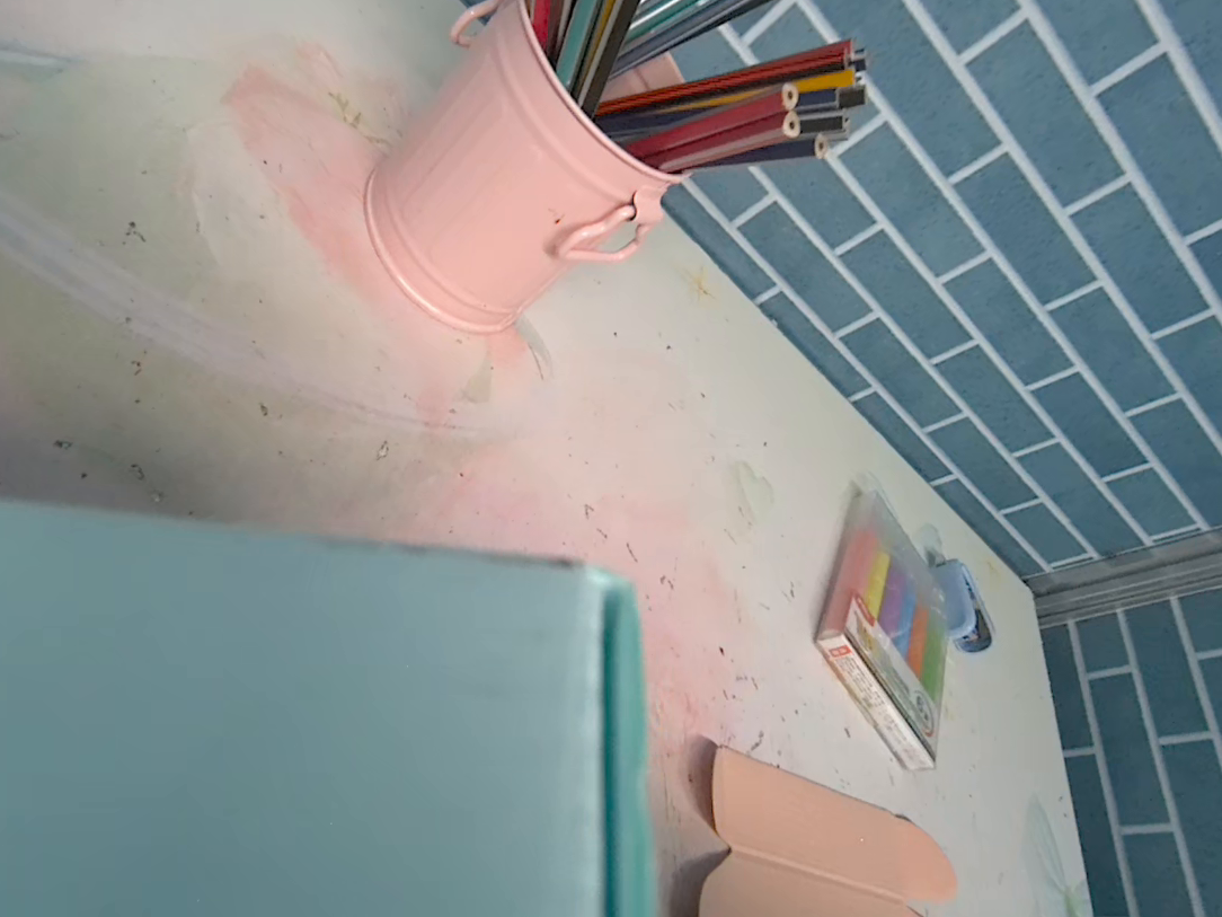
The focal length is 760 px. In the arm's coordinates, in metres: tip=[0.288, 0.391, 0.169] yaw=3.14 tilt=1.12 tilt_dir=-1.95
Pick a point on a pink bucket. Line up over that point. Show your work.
Pink bucket: pixel (501, 197)
Where the gripper would land: (161, 895)
Offset right in the picture: about 0.058 m
Offset up in the picture: about 0.218 m
Picture right, in the arm's axes = (cos(yaw), sin(yaw)) = (cos(3.14), sin(3.14)) = (-1.000, 0.002)
Picture up, in the arm's axes = (-sin(yaw), cos(yaw)) = (-0.002, -1.000)
Move = offset right * picture right + offset up * picture up = 0.058 * (-1.000, 0.002) + 0.218 * (-0.002, -1.000) = (-0.058, -0.218) m
Goal = tip + move = (0.288, 0.391) + (-0.058, -0.218) = (0.230, 0.173) m
Length of the move = sqrt((-0.058)^2 + (-0.218)^2) = 0.226 m
Lined up to begin with (within 0.02 m)? 0.226 >= 0.02, so no
